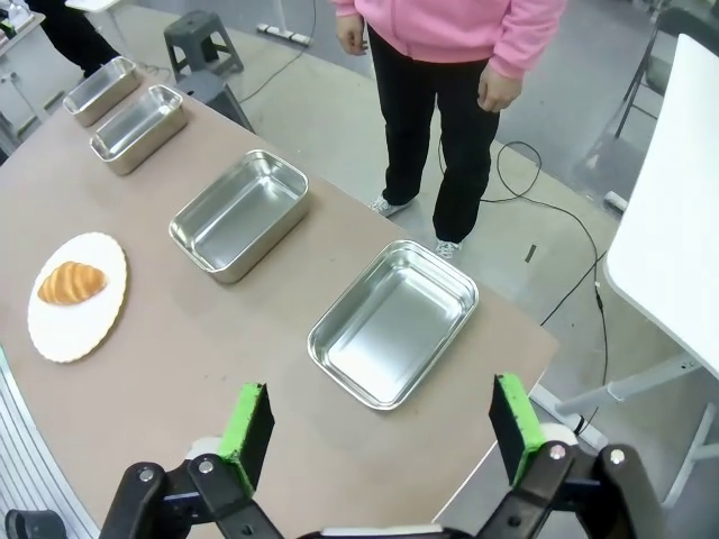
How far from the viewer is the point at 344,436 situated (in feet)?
1.444

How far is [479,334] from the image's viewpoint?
482mm

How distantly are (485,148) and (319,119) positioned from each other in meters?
1.117

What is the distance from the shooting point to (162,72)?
2.290m

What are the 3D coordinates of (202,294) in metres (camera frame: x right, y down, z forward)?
(-0.217, 0.024, 0.530)

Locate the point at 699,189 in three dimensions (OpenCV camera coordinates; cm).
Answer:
(65.0, -16.9, 56.8)

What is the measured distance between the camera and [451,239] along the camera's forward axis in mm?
1473

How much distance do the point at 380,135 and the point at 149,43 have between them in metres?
2.237

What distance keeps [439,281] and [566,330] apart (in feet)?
3.702

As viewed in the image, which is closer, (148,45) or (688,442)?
(688,442)

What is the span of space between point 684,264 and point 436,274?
0.432m

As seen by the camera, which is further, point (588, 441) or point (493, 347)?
point (588, 441)

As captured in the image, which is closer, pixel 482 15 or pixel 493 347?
pixel 493 347

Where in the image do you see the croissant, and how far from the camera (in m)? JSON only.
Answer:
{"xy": [71, 283], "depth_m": 0.507}

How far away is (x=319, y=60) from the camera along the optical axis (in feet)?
7.098

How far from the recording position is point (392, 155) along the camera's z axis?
53.68 inches

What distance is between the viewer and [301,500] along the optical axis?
1.344 feet

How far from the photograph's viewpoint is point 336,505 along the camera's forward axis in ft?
1.331
